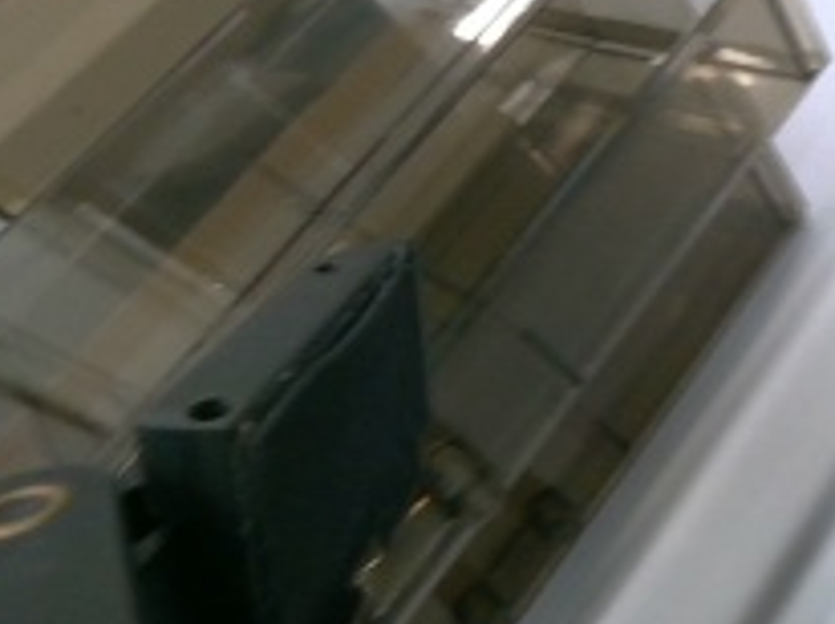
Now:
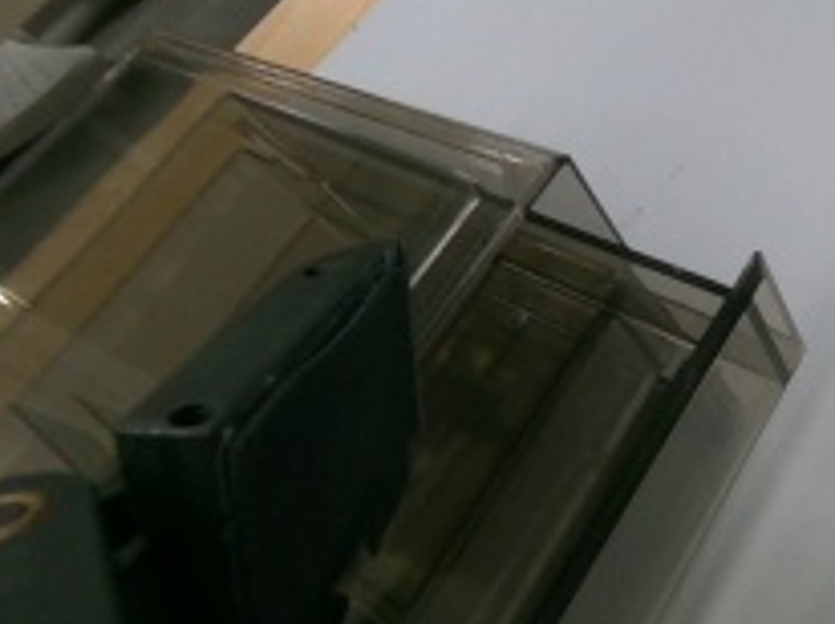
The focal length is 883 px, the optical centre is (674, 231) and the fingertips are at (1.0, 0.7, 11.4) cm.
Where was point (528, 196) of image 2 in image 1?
out of view
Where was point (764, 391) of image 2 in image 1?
[778, 93]
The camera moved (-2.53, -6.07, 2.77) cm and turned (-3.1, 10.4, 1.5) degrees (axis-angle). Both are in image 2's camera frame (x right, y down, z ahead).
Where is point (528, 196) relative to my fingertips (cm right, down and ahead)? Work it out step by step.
In image 1: out of view, so can't triangulate
Estimated depth ~ 13.7 cm
Right of the camera = (x - centre x) * depth / focal length = (528 - 674) * 13.7 / 883 = -2.3 cm
Down from the camera = (y - centre y) * depth / focal length = (196 - 231) * 13.7 / 883 = -0.5 cm
Offset = (right, down, depth) - fingertips = (-2.3, -0.5, 13.7) - (1.0, 0.7, 11.4) = (-3.3, -1.2, 2.3) cm
Would closing now pinch that exact spot? no
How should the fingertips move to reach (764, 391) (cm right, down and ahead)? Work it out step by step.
In image 1: (778, 93)
Lens distortion: small
Corrected for the turn = (778, 93) rotated by (3.1, -10.4, -1.5) degrees = (613, 44)
Parallax in y = 44 - 391 = -347 px
Pixels from centre = 44 - 231 = -187 px
Depth = (focal length * move down - pixels from centre * move ahead) / parallax = (883 * (-6.07) - (-187) * 2.77) / (-347) = (-5359.81 - (-517.99)) / (-347) = -4841.82 / (-347) = 14.0 cm
Right of the camera = (x - centre x) * depth / focal length = (764 - 674) * 14.0 / 883 = 1.4 cm
Down from the camera = (y - centre y) * depth / focal length = (391 - 231) * 14.0 / 883 = 2.5 cm
Offset = (right, down, depth) - fingertips = (1.4, 2.5, 14.0) - (1.0, 0.7, 11.4) = (0.4, 1.8, 2.6) cm
Would closing now pinch that exact spot? no
